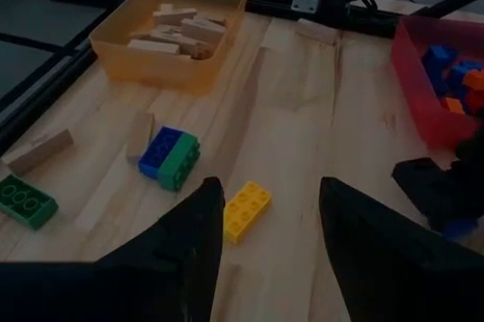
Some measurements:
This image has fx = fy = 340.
The lateral shift required before the jaws line up with the small yellow plastic brick at (247,207) is 0.7 centimeters left.
The distance between the camera and the small yellow plastic brick at (247,207) comes out to 35.8 centimeters.
To aim directly at the small yellow plastic brick at (247,207), the end effector must shift, in its own camera frame, down.
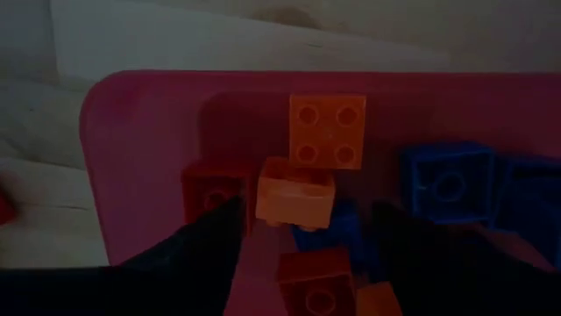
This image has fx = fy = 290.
The lateral shift required before the jaws line up with the small orange block at (296,195) is 0.5 centimeters left.
The distance between the camera and the small orange block at (296,195) comes out to 11.5 centimeters.
